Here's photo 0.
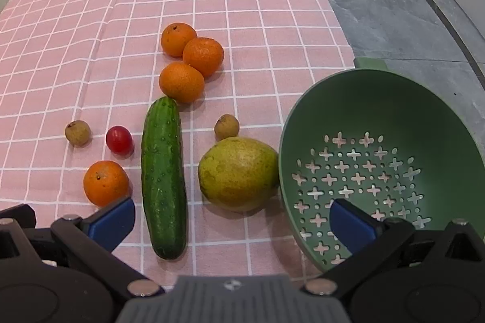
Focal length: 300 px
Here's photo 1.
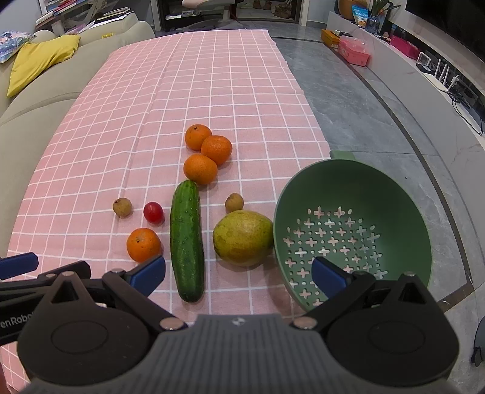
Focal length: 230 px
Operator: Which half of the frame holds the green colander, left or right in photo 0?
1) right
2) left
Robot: 1
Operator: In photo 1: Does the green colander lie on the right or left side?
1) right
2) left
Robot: 1
